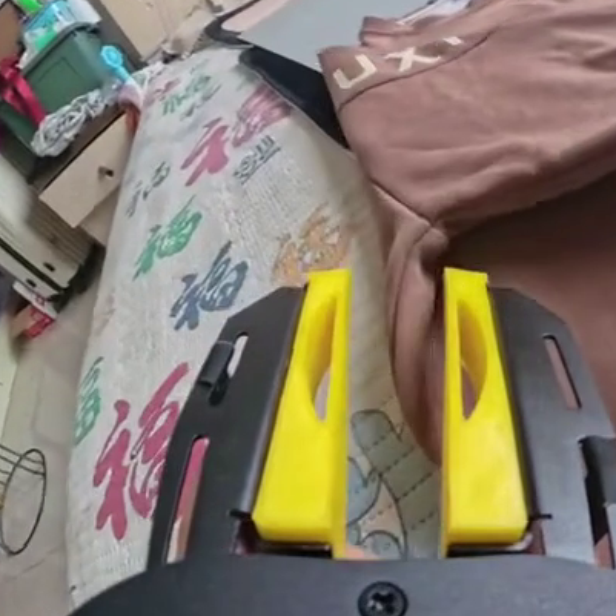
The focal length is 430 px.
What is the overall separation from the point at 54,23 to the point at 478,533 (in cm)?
208.6

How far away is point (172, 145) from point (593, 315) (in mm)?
747

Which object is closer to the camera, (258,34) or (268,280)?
(268,280)

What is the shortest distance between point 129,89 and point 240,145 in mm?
1185

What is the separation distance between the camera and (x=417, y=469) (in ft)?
0.59

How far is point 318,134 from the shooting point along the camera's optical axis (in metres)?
0.39

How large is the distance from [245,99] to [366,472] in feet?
2.05

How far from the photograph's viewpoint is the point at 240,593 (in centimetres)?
5.2

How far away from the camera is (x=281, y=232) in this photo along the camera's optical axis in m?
0.34

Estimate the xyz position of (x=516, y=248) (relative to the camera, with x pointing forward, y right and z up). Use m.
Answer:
(0.195, 0.103, 0.029)

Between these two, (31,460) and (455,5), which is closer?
(455,5)

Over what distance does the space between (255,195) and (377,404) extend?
0.863 ft

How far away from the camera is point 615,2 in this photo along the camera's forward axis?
0.763ft

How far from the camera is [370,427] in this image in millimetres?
204

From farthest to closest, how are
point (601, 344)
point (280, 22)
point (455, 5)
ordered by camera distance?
1. point (280, 22)
2. point (455, 5)
3. point (601, 344)

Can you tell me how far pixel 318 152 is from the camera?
0.37m

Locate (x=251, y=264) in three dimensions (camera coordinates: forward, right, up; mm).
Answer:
(341, -46, 33)

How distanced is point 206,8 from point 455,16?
1.50 metres

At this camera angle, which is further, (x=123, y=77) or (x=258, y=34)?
(x=123, y=77)

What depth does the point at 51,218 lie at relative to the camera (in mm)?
1845

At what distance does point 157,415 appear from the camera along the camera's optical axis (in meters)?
0.31

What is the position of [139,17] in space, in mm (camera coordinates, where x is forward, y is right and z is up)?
(1640, -836, 1278)

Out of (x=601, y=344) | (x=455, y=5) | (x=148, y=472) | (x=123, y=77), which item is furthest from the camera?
(x=123, y=77)
